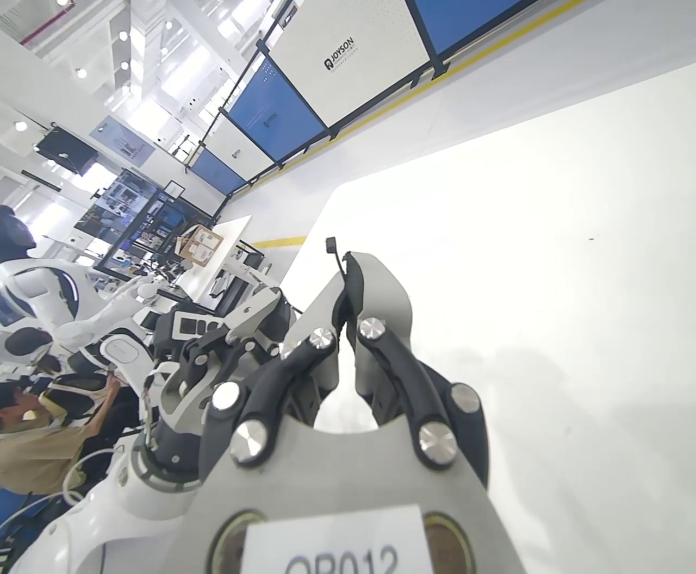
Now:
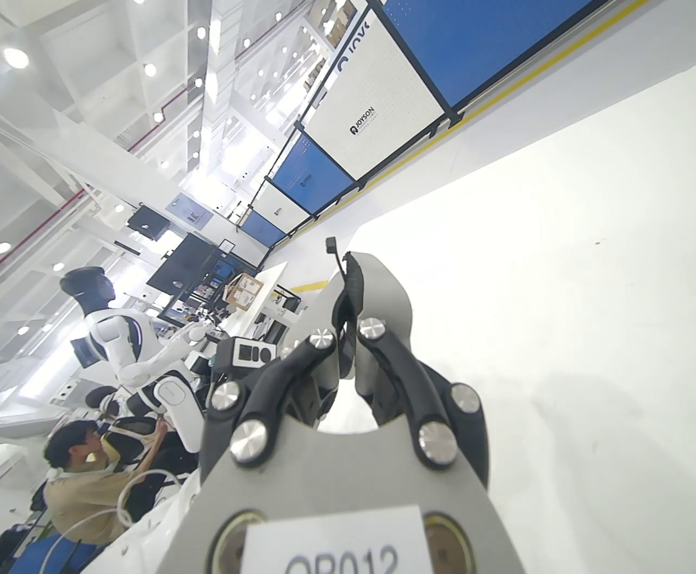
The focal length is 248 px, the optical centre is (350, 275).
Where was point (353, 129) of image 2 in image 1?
[328, 63]
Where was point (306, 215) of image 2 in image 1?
[270, 162]
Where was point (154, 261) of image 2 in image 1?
[82, 200]
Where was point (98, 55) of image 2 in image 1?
out of view
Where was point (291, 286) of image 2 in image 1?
[253, 241]
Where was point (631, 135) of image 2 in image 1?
[638, 129]
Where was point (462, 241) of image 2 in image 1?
[453, 219]
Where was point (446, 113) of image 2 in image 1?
[431, 61]
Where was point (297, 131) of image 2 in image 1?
[259, 54]
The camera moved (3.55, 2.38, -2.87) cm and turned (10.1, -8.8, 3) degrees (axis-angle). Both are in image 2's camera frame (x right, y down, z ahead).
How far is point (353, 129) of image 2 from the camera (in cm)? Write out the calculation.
Same point in image 1: (328, 63)
Lens distortion: small
Without the rotation = (328, 63) rotated by (-10.1, 8.8, -3) degrees = (358, 130)
Parallax in x = 358 − 353 = 5 px, too small to triangulate
Depth by eye ≈ 244.4 cm
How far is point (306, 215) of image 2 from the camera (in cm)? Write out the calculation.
Same point in image 1: (270, 162)
Lens distortion: small
Without the rotation = (270, 162) rotated by (-10.1, 8.8, -3) degrees = (310, 217)
Parallax in x = 310 − 306 = 4 px, too small to triangulate
Depth by eye ≈ 387.7 cm
